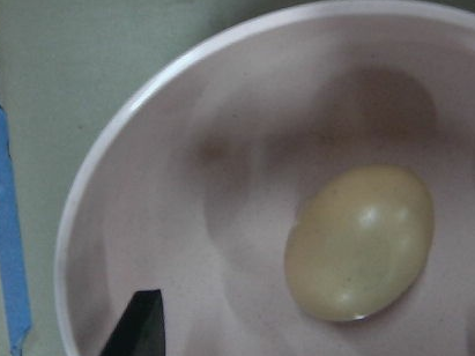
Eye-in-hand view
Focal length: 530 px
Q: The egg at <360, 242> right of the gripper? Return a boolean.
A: True
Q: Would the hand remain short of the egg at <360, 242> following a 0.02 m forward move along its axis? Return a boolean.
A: False
